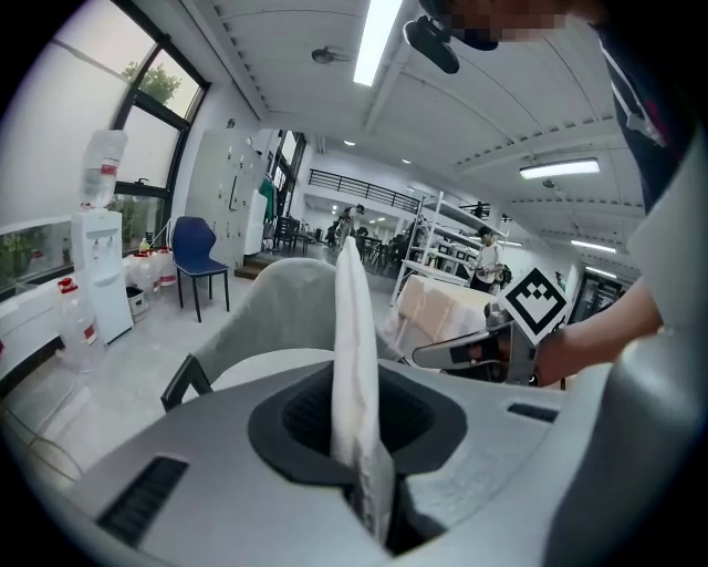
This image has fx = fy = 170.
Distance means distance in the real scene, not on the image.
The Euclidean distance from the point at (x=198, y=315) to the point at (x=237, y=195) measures 59 in.
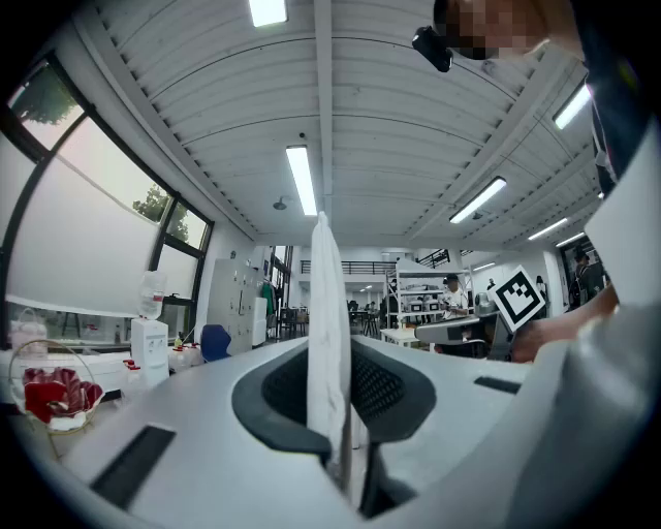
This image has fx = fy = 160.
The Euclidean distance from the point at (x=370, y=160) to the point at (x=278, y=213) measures 75 in.
